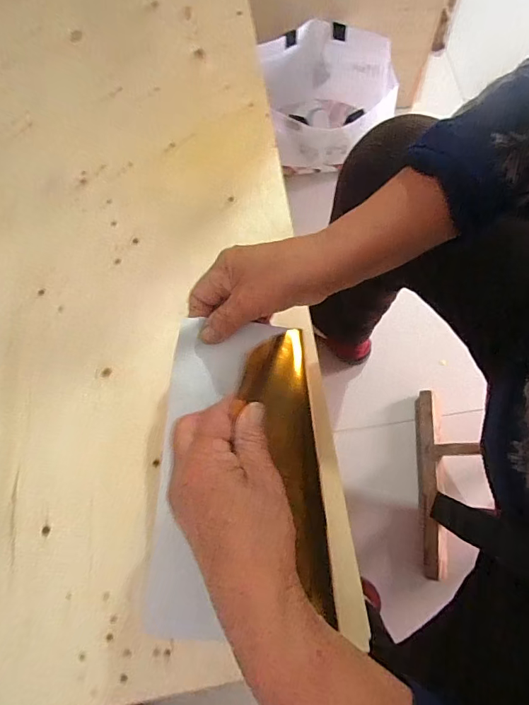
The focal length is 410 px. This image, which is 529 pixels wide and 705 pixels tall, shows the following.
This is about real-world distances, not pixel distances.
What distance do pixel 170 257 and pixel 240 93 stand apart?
24.0 centimetres

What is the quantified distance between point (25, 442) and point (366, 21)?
0.973 m

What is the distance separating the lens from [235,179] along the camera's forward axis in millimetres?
453

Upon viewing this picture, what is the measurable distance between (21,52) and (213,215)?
1.128ft

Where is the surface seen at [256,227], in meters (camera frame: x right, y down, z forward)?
(-0.007, -0.135, 0.432)

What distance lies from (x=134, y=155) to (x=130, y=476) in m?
0.345

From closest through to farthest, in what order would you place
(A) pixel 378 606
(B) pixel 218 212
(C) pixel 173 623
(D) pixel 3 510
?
(C) pixel 173 623
(D) pixel 3 510
(B) pixel 218 212
(A) pixel 378 606

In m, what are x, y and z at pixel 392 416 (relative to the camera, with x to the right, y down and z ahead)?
(0.249, 0.120, 0.777)

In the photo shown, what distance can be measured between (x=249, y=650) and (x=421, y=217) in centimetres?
27.4

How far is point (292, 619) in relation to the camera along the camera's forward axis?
8.32 inches

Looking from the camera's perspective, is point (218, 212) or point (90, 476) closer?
point (90, 476)

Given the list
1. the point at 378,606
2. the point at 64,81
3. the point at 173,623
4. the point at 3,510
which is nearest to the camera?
the point at 173,623

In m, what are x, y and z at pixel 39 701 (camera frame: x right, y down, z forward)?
(-0.163, 0.256, 0.335)

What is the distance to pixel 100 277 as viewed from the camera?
43.3 cm

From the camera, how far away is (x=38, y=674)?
0.340m

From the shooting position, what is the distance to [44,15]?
21.42 inches

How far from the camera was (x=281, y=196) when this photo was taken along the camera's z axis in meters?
0.446

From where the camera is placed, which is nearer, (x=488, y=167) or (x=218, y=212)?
(x=488, y=167)

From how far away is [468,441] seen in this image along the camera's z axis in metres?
0.680

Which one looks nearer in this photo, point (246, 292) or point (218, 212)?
point (246, 292)

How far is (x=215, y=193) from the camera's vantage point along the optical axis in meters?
0.449

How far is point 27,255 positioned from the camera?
0.447 meters

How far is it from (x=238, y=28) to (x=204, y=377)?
0.483 metres
